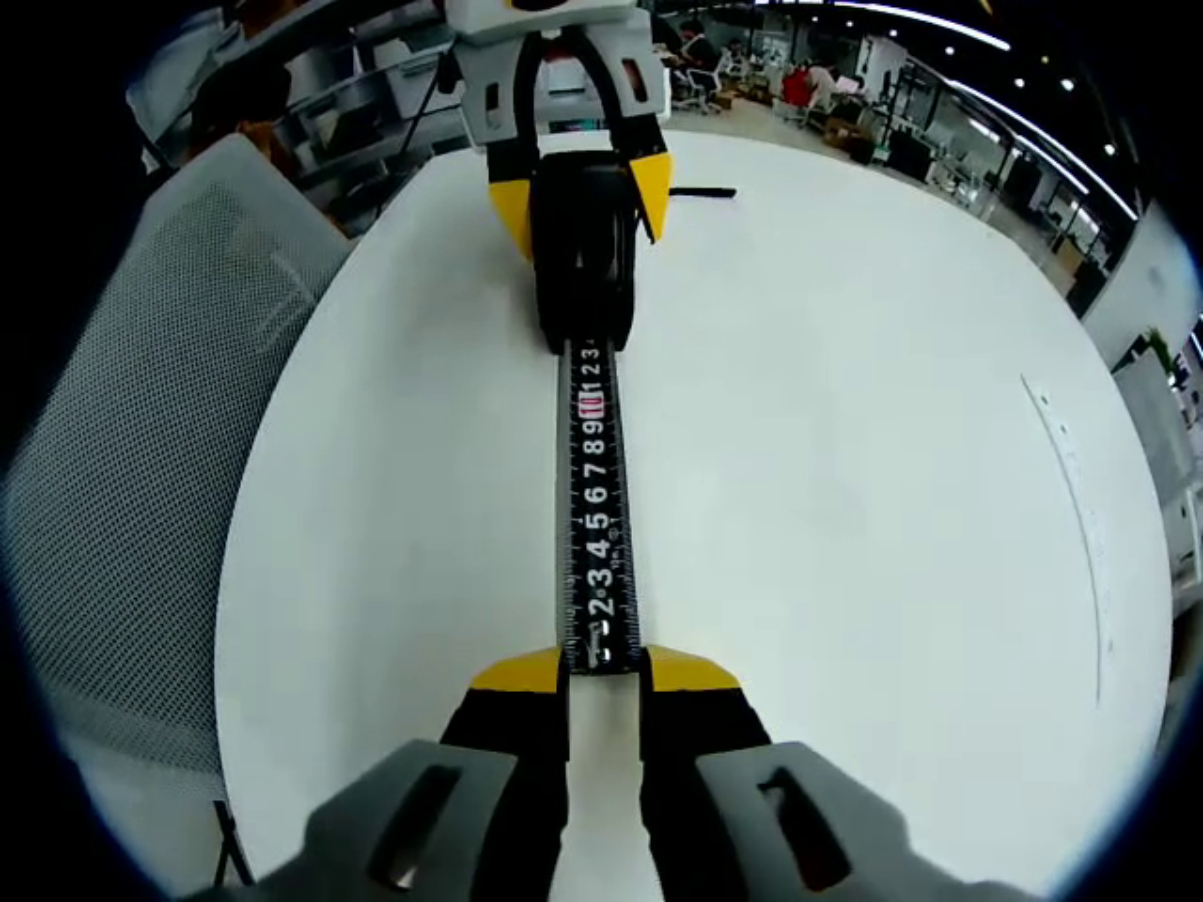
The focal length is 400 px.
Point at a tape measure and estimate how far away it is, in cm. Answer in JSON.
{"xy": [598, 602], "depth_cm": 12.4}
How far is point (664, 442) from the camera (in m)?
0.162
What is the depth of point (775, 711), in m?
0.111
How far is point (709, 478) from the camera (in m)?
0.154
